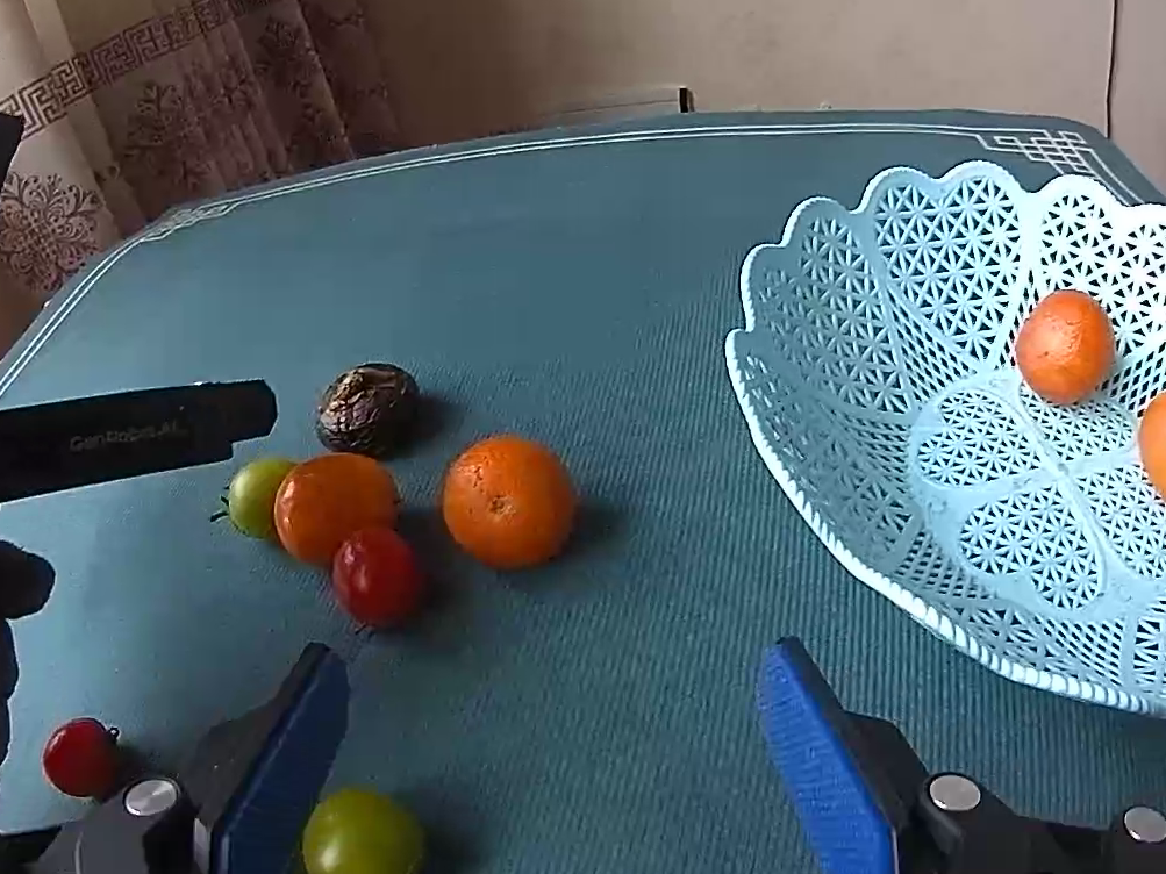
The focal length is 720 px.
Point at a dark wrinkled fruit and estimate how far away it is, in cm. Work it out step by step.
Pixel: (367, 408)
Opposite edges: (318, 404), (419, 413)
Span in the image = sqrt((419 - 318)**2 + (413 - 404)**2) = 101 px
Actual span ~ 3.8 cm
Distance from the camera = focal length * actual span / span in the image = 720 * 3.8 / 101 = 27.1 cm
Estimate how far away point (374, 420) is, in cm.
25.3
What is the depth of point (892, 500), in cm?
19.2
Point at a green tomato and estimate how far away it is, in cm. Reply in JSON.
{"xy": [362, 846], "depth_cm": 14.2}
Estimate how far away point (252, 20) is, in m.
0.842
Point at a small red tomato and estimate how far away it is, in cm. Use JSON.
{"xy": [79, 759], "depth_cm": 17.4}
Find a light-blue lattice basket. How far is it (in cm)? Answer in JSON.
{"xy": [849, 303], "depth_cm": 22.2}
